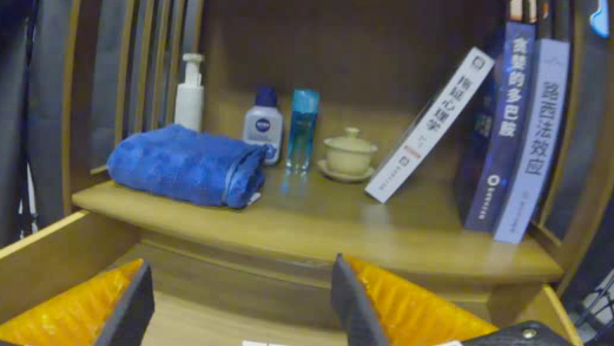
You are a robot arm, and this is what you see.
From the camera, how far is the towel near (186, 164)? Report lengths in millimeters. Approximately 394 mm.
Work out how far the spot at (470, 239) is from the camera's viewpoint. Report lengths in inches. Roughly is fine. Estimated at 16 in.
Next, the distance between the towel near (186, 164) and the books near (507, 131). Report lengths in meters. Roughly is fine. Straight line: 0.35 m.
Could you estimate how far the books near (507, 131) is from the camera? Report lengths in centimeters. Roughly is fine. Looks like 39 cm.
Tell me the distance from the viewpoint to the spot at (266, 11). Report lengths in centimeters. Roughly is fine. Estimated at 60 cm.
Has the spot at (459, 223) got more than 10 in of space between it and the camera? yes
